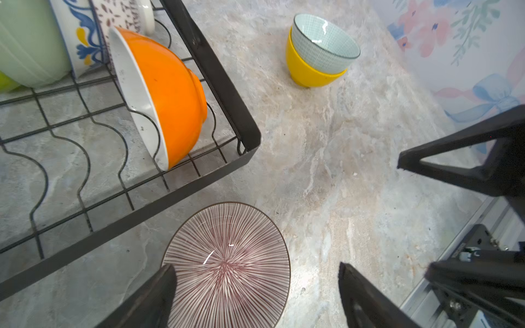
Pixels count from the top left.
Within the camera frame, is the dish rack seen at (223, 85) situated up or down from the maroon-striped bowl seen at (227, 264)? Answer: up
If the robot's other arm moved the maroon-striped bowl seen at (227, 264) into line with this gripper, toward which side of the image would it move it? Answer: right
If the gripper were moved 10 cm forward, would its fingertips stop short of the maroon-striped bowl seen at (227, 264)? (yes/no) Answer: no
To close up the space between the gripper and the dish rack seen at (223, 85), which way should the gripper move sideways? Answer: left
